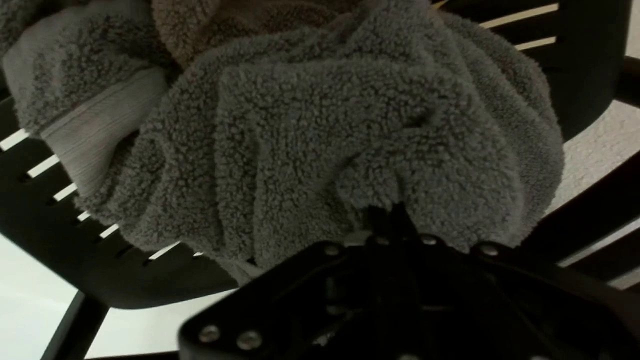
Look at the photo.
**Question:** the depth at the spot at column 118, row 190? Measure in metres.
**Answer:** 0.191m.

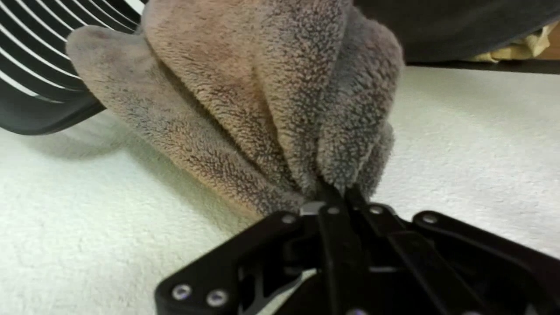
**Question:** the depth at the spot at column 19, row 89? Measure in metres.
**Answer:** 0.463m.

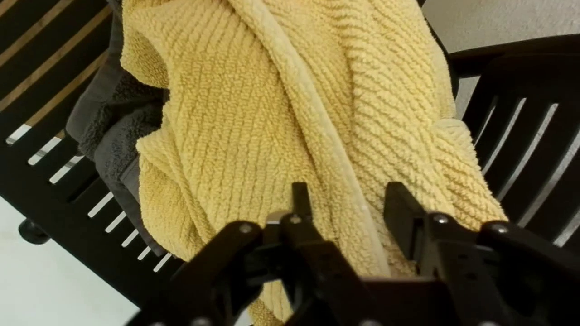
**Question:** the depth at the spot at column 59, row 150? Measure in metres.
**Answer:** 0.339m.

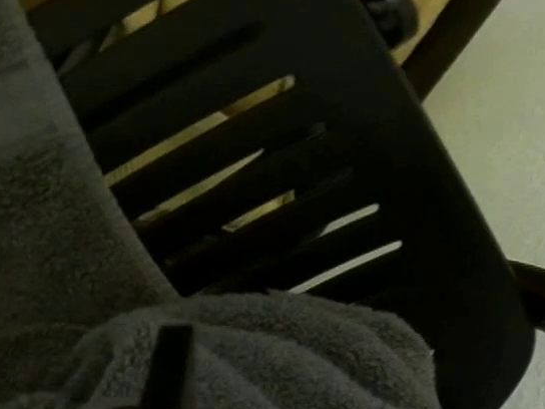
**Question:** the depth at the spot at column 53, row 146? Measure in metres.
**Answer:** 0.267m.

